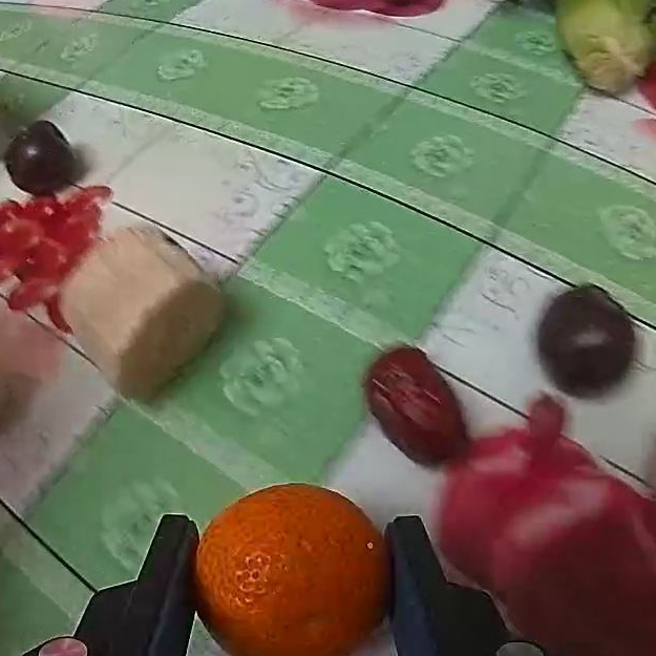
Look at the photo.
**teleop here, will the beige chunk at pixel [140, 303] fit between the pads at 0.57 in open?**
No

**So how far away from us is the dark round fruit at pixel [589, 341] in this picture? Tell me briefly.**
6 in or so.

